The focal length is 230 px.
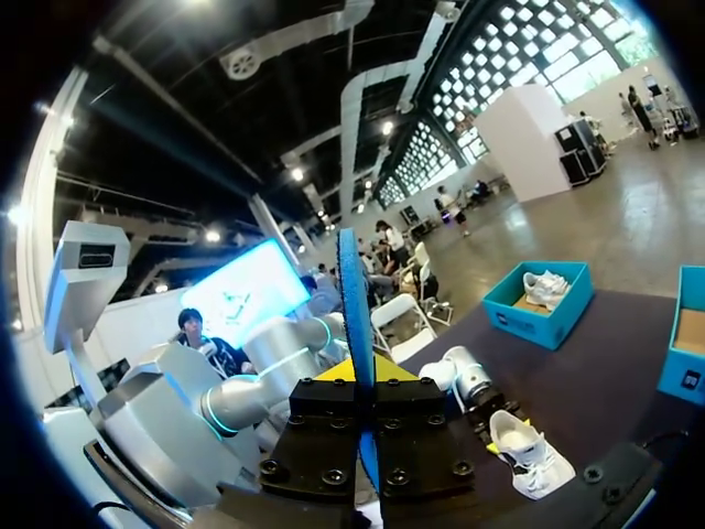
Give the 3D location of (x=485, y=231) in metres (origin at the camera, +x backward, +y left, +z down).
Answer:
(-4.998, -2.795, -0.932)

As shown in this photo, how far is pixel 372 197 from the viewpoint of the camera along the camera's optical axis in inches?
293.43

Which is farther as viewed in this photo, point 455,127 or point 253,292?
point 455,127

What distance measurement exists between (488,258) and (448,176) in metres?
4.47

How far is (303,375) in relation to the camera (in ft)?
1.32

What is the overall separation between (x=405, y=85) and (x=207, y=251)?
734.5cm

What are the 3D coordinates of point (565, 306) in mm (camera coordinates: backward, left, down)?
(-514, -605, 110)

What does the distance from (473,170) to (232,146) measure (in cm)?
692.9

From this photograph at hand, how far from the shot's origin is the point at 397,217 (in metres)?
7.51

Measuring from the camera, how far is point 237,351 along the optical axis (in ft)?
4.70

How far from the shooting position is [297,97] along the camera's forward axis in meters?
3.93

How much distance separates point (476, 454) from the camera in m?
0.40

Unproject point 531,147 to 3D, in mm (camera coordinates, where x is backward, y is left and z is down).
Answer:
(-3759, -3729, -2828)

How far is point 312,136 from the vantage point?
17.737 feet

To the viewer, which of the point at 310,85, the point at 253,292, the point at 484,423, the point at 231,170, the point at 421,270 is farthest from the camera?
the point at 231,170

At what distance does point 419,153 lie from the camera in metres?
7.16

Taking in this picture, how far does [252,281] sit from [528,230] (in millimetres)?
4302

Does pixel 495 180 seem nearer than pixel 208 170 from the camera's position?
No

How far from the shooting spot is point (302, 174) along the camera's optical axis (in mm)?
6379

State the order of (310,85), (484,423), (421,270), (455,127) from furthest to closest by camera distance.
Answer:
(455,127) > (310,85) > (421,270) > (484,423)

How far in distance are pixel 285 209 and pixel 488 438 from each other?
24.554 feet

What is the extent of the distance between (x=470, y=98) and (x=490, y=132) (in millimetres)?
1348

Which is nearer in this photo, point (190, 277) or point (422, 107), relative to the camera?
point (190, 277)
